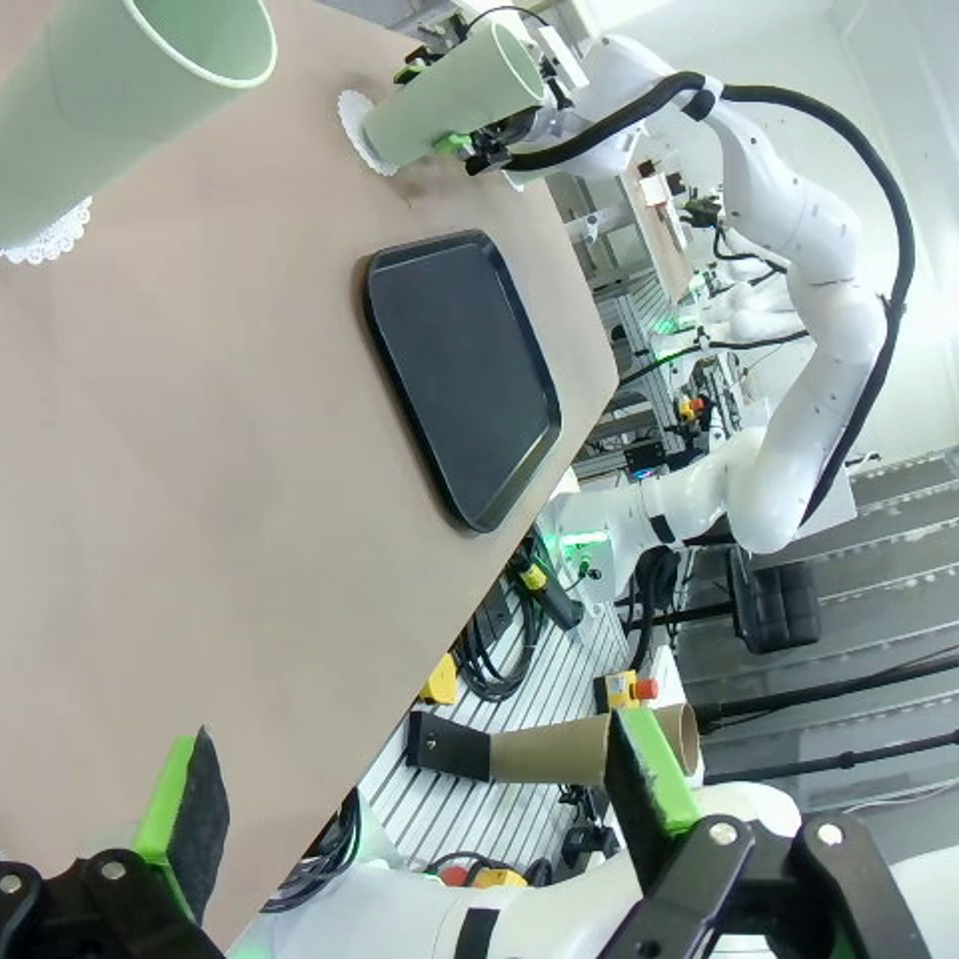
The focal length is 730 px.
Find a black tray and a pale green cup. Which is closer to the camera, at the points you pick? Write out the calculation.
Black tray: at (450, 328), depth: about 69.1 cm
Pale green cup: at (486, 80), depth: about 57.1 cm
Comparison: 57.1 < 69.1
Closer to the camera: pale green cup
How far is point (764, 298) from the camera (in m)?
2.98
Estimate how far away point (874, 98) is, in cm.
343.6
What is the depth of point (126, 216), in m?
0.38
